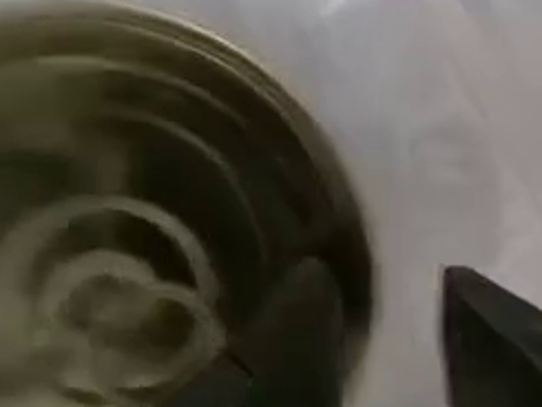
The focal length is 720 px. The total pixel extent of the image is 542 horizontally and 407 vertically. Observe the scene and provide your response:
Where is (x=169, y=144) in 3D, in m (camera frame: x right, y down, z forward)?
(-0.022, -0.013, 0.157)

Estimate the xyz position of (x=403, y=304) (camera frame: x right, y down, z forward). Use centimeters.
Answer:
(3.1, 2.3, 16.5)

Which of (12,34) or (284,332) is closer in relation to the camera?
(284,332)

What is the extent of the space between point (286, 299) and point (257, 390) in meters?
0.02

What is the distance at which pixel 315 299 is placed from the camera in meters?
0.09

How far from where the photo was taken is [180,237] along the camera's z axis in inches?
6.30

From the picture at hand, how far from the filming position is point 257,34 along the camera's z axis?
0.15 metres

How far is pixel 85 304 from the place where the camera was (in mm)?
165

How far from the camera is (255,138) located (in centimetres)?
15.6

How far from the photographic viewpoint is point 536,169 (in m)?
0.16

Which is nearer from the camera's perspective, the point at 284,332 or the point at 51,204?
the point at 284,332

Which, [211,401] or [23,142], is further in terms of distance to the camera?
[23,142]

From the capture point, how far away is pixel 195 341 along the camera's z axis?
162 millimetres

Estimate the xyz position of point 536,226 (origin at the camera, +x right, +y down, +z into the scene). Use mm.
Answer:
(63, 5, 163)

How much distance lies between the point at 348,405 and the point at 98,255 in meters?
0.07

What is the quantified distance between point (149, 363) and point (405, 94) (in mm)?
84

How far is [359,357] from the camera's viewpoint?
0.549ft

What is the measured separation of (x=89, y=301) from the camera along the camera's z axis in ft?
0.54

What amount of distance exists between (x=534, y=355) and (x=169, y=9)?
11.2 cm
